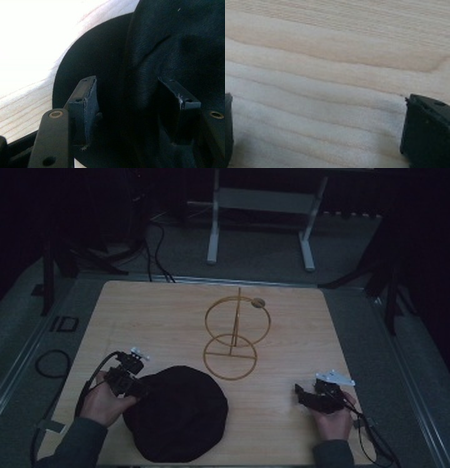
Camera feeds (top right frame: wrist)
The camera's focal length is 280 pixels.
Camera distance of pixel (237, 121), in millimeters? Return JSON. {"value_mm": 109}
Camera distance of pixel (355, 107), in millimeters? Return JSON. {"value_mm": 121}
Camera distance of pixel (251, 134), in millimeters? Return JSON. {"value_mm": 107}
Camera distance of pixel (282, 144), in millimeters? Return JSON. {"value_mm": 107}
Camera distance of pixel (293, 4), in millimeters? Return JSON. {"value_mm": 151}
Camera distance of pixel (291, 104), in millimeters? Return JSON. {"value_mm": 117}
